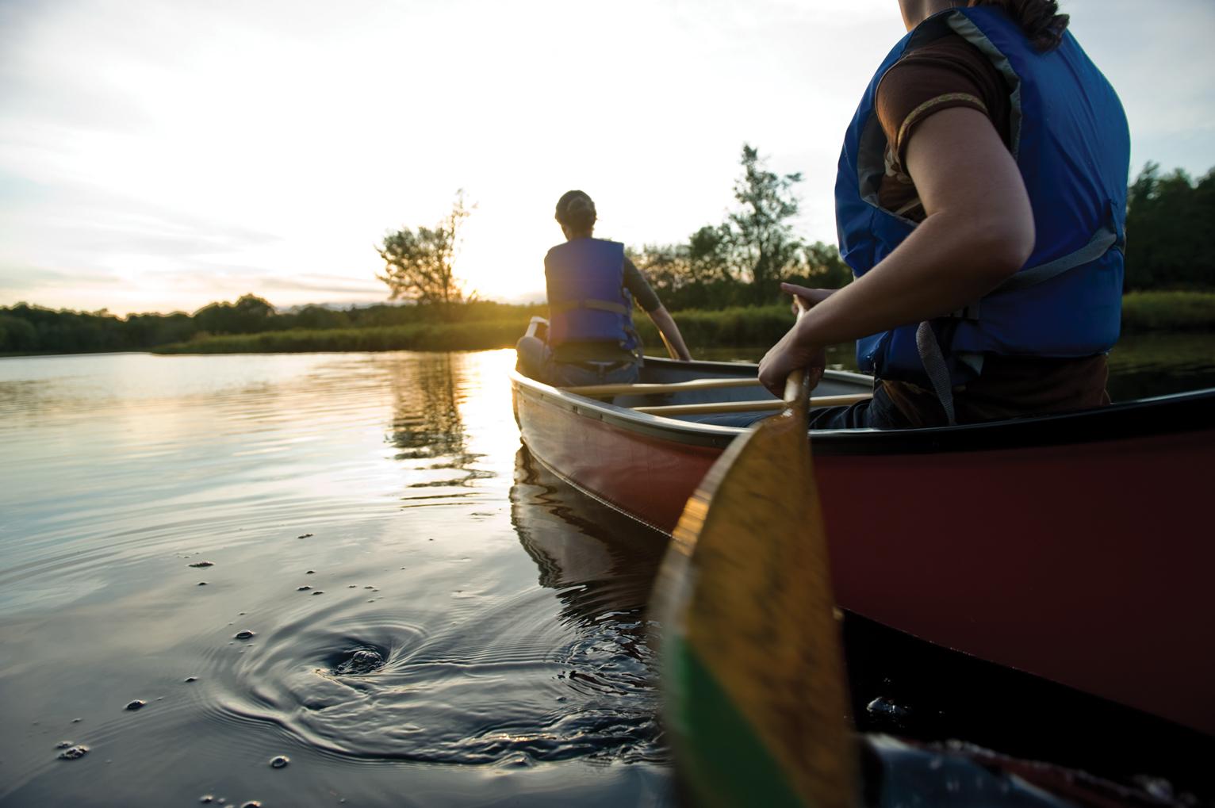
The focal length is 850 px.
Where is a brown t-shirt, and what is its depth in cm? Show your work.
Pixel: (898, 194)
Edge pixels: (920, 49), (1014, 417)
Apparent span = √((1014 - 920)² + (417 - 49)²) = 380 px
True span ≈ 58.0 cm
Distance = focal length · true span / apparent span = 850 · 58.0 / 380 = 129.7 cm
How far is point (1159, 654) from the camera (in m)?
1.217
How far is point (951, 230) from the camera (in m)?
1.101
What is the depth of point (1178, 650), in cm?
119.9
